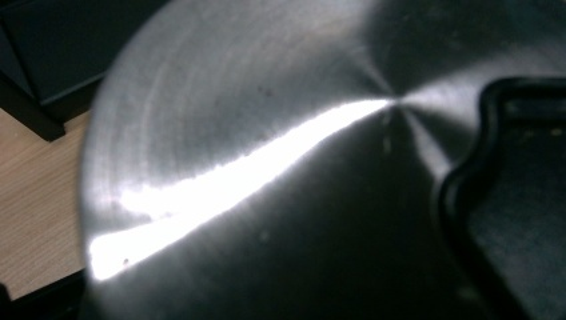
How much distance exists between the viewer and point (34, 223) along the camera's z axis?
155 mm

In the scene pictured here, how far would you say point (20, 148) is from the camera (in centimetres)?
17.3

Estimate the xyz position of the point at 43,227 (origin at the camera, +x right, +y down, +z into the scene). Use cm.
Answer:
(-12.9, 3.6, 15.4)

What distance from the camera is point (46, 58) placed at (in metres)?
0.188

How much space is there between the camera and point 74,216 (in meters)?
0.157

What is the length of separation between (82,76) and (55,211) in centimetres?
8.4

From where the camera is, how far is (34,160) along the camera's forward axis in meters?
0.170

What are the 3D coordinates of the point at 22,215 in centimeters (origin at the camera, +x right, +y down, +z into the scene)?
(-14.2, 3.0, 15.7)

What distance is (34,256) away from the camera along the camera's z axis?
0.487 ft

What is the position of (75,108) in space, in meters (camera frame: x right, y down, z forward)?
(-0.130, -0.032, 0.180)

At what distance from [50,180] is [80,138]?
1.17 inches

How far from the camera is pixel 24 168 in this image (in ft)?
0.551

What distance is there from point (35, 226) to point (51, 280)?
32 millimetres

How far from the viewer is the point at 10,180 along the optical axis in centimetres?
16.5

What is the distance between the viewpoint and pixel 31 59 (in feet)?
0.617
